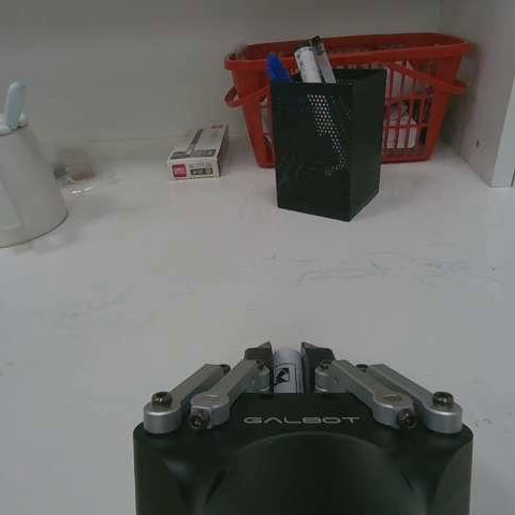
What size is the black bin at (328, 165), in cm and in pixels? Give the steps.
Physical size ≈ 10.6 cm
Edge pixels: (328, 84), (328, 216)
Apparent size = 216 − 84 = 132 px
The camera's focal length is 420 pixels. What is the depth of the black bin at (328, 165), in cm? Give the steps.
Depth = focal length × physical size ÷ apparent size = 420 × 10.6 ÷ 132 = 33.7 cm
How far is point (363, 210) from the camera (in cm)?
37.0
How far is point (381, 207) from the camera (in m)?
0.371
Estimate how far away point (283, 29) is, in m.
0.543
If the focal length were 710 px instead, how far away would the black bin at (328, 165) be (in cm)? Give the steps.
Depth = focal length × physical size ÷ apparent size = 710 × 10.6 ÷ 132 = 57.0 cm
